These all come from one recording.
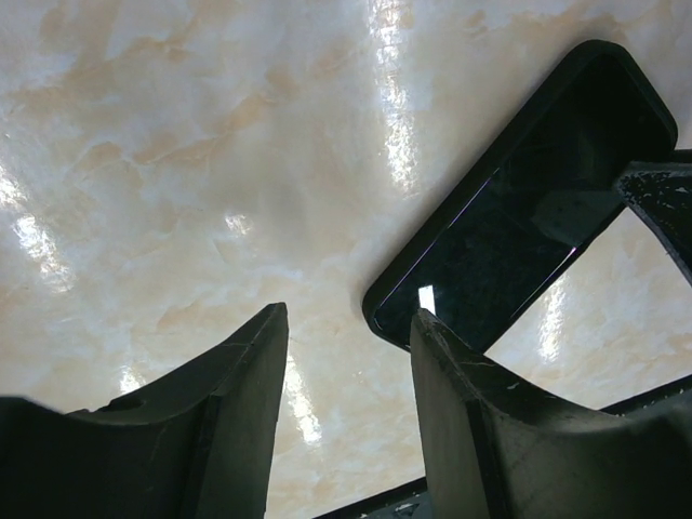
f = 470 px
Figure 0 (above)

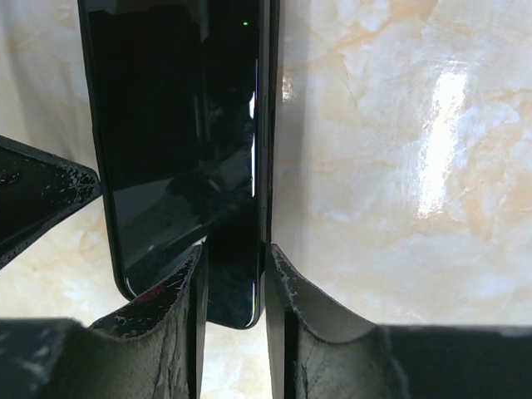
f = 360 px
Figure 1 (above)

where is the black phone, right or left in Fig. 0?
right
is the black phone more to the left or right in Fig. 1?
left
